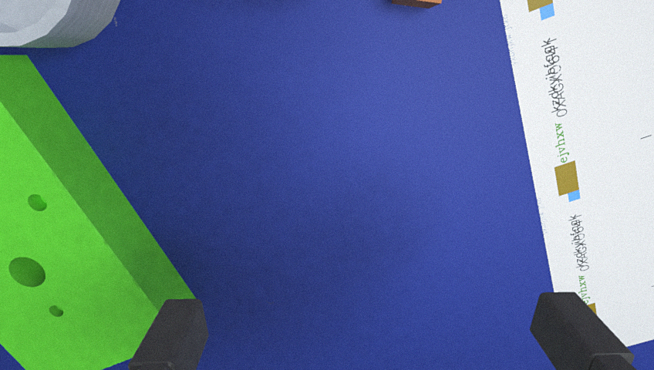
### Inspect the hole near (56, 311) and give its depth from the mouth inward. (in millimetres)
4 mm

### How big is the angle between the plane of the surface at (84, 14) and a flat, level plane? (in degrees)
90°

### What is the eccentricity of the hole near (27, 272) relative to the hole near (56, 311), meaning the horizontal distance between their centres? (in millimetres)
20 mm

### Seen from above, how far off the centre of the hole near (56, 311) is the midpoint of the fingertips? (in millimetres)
128 mm

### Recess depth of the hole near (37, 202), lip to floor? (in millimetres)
6 mm

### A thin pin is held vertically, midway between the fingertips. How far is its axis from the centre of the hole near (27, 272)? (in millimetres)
130 mm

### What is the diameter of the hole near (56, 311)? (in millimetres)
6 mm

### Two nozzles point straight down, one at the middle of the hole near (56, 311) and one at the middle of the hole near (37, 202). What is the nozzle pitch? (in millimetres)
49 mm

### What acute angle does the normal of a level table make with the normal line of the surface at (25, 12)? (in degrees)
0°

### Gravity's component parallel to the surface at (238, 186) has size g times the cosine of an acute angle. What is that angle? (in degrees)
90°

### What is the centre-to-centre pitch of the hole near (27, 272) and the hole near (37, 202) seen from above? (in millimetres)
32 mm

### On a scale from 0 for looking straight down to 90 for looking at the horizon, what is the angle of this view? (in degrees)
20°

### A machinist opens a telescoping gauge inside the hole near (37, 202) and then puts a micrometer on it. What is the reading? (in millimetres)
7 mm

